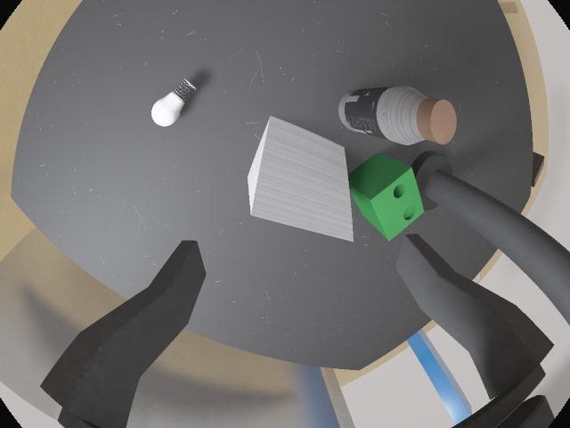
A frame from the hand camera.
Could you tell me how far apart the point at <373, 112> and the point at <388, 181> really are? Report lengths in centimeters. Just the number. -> 7.1
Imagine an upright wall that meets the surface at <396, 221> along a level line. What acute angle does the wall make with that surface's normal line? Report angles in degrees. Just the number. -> 0
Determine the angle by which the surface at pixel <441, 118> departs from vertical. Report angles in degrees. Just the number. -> 90
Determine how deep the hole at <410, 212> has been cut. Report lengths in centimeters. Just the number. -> 0.5
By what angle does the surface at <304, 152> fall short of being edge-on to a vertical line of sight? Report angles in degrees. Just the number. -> 38
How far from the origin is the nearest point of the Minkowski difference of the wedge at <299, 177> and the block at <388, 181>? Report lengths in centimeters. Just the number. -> 1.5
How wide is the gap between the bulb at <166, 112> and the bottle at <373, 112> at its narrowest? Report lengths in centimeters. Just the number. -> 14.2
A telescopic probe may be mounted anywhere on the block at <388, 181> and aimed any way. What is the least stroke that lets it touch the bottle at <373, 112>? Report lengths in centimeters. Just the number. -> 3.3
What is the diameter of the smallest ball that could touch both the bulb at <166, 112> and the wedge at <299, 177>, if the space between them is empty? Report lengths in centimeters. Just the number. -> 7.5
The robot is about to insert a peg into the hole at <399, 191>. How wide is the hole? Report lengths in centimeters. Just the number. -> 1.5
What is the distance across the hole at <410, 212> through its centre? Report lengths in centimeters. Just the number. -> 1.9
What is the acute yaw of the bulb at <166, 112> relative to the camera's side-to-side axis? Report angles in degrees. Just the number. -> 41
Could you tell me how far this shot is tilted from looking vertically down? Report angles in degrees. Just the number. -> 29
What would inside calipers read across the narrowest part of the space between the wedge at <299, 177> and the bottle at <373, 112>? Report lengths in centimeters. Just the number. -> 2.1
